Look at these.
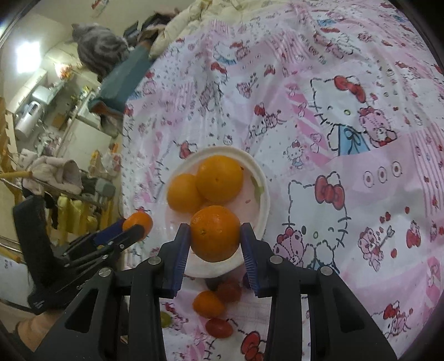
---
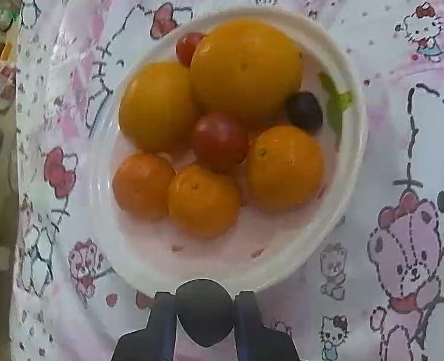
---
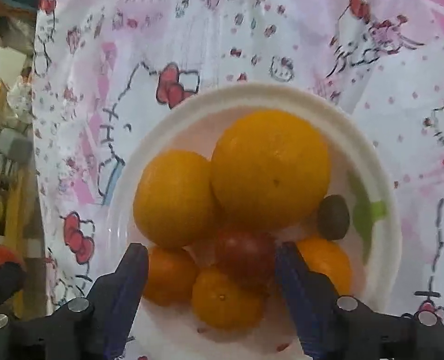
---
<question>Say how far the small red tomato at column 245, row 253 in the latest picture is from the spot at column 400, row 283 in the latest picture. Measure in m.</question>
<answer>0.085 m</answer>
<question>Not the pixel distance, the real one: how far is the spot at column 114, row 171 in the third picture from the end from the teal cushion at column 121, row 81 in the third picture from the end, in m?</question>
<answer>1.592 m</answer>
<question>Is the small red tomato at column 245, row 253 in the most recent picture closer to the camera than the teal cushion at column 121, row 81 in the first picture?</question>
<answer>yes</answer>
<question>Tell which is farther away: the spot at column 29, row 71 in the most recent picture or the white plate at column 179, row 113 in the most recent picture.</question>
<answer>the spot at column 29, row 71 in the most recent picture</answer>
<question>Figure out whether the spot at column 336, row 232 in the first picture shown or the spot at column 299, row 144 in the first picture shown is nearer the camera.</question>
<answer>the spot at column 336, row 232 in the first picture shown</answer>
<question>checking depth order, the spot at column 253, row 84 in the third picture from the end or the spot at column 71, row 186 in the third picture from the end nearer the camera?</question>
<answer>the spot at column 253, row 84 in the third picture from the end</answer>
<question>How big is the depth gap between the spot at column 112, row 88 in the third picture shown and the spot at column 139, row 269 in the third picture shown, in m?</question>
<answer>0.148 m</answer>
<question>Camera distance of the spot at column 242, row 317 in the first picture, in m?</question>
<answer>0.173 m</answer>
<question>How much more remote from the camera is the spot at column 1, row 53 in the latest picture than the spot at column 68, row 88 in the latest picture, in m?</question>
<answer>1.426 m</answer>
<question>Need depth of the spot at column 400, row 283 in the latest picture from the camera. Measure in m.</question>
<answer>0.120 m</answer>
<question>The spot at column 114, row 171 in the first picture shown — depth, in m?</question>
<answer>1.765 m</answer>
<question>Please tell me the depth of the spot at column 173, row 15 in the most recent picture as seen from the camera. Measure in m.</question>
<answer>0.246 m</answer>
